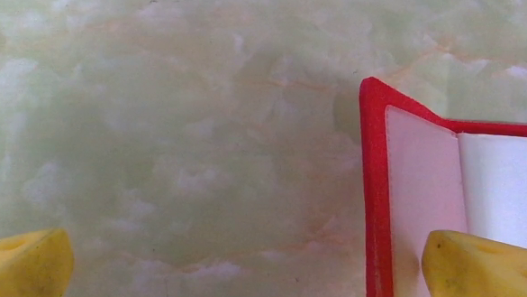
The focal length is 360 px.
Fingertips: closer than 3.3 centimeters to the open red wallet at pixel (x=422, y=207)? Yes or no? No
